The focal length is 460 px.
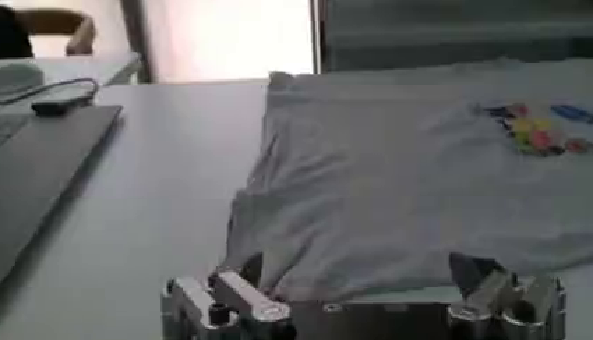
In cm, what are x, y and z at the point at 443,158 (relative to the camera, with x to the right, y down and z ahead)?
(14.4, -1.2, 44.3)

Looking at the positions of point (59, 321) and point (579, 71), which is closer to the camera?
point (59, 321)

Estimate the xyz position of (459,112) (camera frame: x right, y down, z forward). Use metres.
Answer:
(0.198, -0.070, 0.540)

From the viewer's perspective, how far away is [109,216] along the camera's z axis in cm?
39.7

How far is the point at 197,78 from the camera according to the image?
1869 mm

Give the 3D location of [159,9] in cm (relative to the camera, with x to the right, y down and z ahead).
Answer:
(-51.2, -61.0, 174.8)

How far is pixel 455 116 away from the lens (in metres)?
0.529

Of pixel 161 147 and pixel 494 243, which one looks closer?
pixel 494 243

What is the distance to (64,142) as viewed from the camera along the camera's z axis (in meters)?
0.505

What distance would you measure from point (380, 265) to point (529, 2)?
1427 millimetres

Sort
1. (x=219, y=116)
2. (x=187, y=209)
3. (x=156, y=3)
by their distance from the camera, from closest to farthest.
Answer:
(x=187, y=209)
(x=219, y=116)
(x=156, y=3)

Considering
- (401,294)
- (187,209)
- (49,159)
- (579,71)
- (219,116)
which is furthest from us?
(579,71)

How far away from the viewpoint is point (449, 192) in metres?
0.387

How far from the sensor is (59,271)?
340mm

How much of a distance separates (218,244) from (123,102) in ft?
1.237

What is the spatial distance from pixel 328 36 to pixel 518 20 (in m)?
0.538

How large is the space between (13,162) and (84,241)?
16.7 centimetres

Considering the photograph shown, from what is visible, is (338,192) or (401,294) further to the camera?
(338,192)

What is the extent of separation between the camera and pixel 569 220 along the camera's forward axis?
0.335m

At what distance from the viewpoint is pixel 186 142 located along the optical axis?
20.29 inches

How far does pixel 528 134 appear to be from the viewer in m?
0.475

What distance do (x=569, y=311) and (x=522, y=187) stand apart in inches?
5.51

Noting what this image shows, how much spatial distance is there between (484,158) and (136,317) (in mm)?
332
